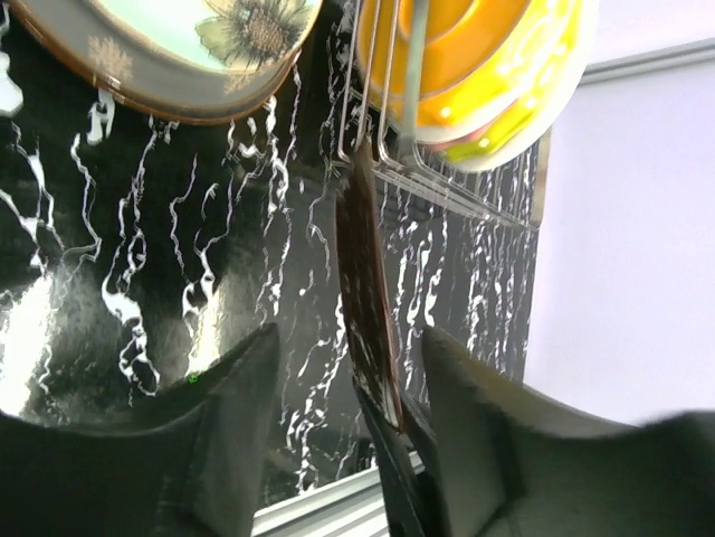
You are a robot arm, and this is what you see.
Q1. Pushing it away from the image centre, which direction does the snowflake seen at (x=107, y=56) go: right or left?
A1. Left

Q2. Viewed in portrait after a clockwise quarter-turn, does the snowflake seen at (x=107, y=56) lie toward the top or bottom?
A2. Top

